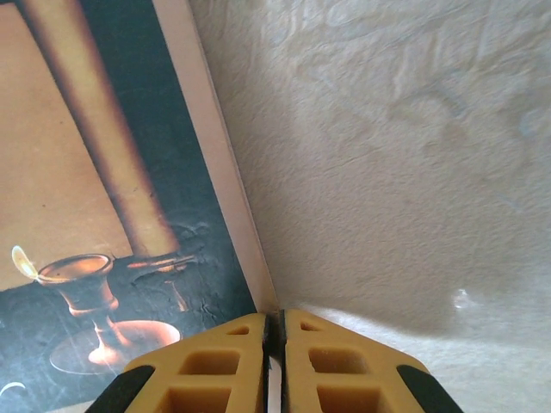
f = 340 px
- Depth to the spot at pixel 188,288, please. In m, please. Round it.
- 0.10 m
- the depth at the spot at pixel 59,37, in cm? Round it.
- 8 cm
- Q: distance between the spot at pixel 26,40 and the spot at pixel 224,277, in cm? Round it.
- 8 cm
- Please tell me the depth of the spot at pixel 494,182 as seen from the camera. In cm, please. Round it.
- 7 cm
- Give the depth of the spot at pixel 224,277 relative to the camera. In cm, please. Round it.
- 10 cm
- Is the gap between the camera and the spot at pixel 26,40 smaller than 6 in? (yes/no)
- yes
